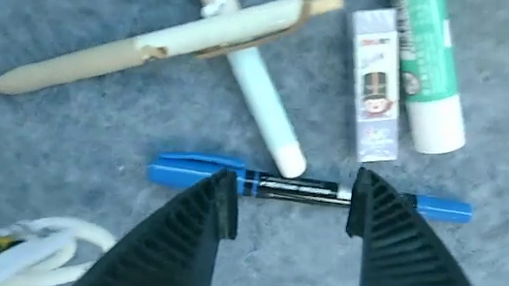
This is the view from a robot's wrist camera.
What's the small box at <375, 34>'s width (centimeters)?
1.7 centimeters

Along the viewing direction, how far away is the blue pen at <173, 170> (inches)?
7.1 inches

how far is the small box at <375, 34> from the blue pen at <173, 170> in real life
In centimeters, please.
9.7 centimeters

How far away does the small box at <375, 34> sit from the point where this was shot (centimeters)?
16.6 centimeters

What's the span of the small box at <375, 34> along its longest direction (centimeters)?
5.9 centimeters

